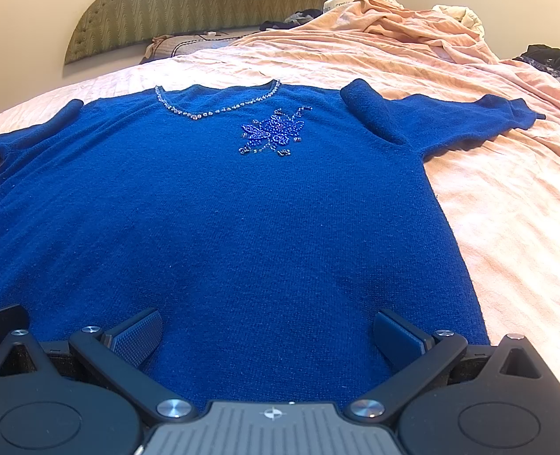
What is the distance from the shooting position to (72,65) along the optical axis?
3.640 feet

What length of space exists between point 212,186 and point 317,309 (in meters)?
0.12

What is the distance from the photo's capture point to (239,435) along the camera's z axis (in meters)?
0.05

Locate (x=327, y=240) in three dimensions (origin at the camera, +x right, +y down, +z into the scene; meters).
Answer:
(0.026, 0.007, 0.179)

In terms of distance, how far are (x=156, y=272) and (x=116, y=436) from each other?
4.78 inches

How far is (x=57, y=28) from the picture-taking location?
96.9 cm

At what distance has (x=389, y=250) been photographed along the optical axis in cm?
17.3

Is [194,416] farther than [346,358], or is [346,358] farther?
[346,358]

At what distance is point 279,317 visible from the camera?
14.1 centimetres

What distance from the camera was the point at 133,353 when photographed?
3.80 inches

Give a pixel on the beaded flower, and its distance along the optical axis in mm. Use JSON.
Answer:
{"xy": [272, 132], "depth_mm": 297}

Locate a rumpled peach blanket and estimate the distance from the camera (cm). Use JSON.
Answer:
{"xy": [408, 28], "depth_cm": 74.1}

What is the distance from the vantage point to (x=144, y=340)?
11.2 cm

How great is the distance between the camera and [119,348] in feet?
0.28

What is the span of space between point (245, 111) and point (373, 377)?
29.5cm

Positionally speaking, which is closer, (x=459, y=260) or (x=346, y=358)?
(x=346, y=358)

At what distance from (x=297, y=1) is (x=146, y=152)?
5.833 ft

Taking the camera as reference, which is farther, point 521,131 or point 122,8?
point 122,8

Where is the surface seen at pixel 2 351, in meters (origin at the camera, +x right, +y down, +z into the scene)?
(-0.072, 0.032, 0.058)
